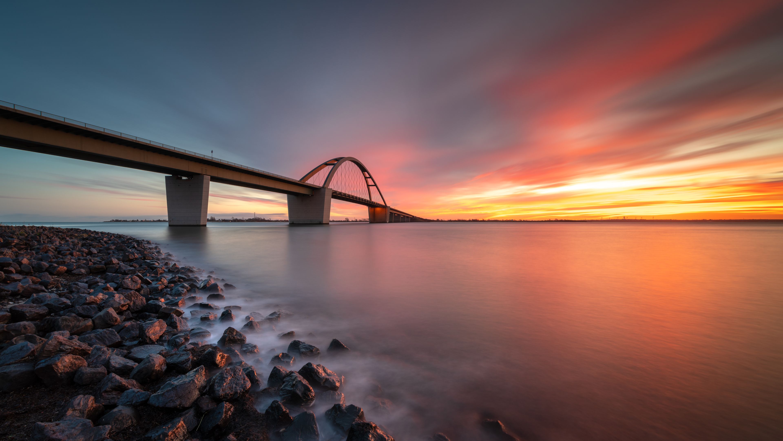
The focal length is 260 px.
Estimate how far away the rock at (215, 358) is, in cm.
258.8
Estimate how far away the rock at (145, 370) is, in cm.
227.0
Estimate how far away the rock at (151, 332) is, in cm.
307.4
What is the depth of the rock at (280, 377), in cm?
240.2
